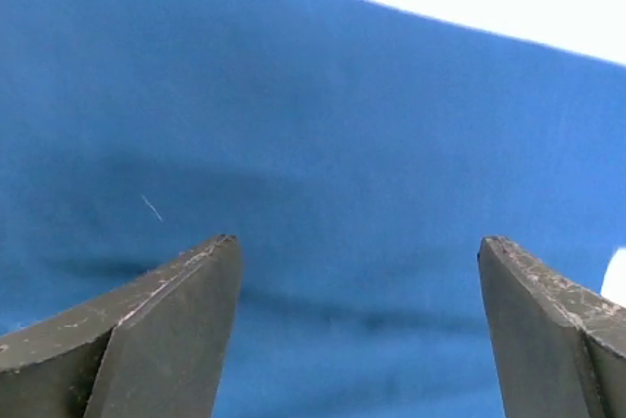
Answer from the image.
Q: need to line the fingers up with the blue cloth near (165, 100), which way, left or right?
A. left
B. right
A: A.
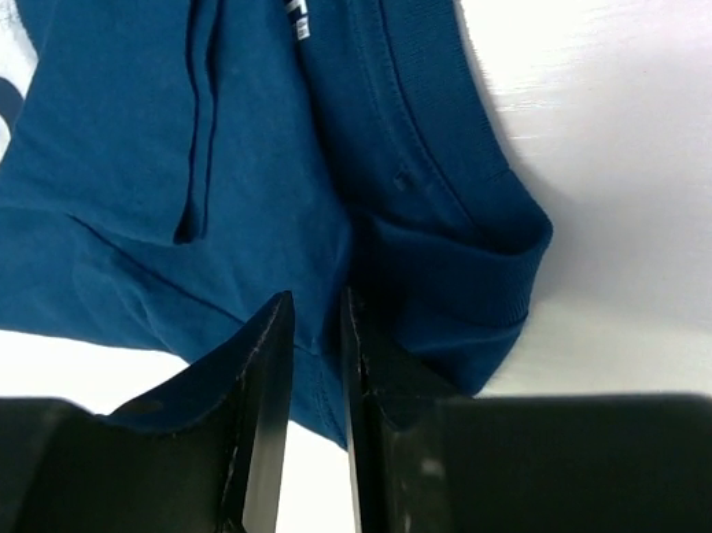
Q: need to line the fingers up with the t-shirt near (176, 111), which way, left or right?
A. right
B. left
A: B.
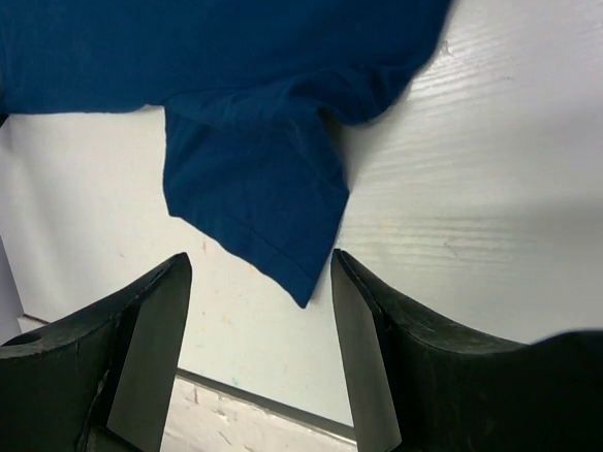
Q: need to line the fingers up with the blue cloth near (248, 44), which way, left or right?
A. left
B. right
A: A.
